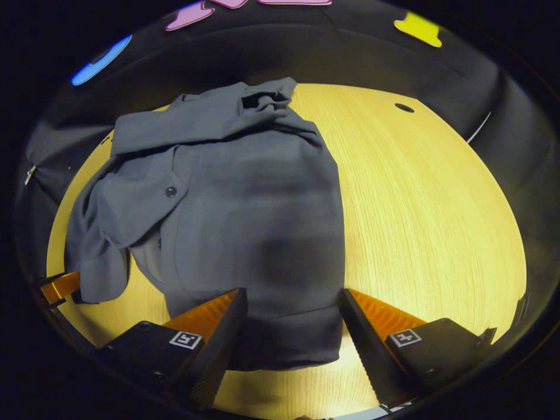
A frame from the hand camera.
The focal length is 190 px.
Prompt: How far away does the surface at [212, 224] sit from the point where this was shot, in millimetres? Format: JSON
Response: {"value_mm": 175}

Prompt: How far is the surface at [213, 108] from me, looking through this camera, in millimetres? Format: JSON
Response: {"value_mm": 280}

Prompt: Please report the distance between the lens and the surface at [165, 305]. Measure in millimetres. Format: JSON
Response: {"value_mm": 140}

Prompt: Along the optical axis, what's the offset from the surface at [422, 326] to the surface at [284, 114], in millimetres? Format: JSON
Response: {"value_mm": 184}

